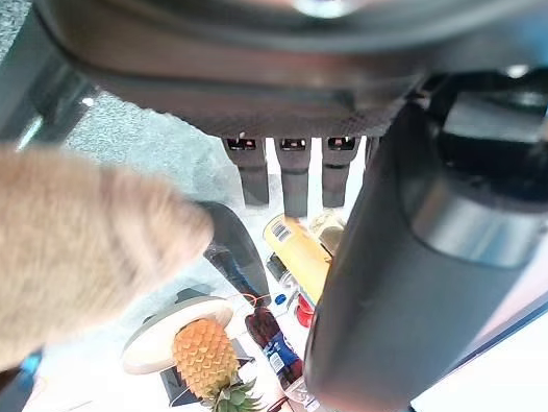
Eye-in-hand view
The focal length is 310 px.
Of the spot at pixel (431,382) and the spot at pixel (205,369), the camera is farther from the spot at pixel (205,369).
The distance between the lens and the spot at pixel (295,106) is 6.4 cm.
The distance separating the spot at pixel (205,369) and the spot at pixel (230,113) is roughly 55.0 cm.
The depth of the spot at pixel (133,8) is 4.9 cm.
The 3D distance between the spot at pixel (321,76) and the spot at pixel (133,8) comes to 2.9 cm.
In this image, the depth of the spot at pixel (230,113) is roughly 7.0 cm.
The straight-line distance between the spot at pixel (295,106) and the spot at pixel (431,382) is 7.6 cm.
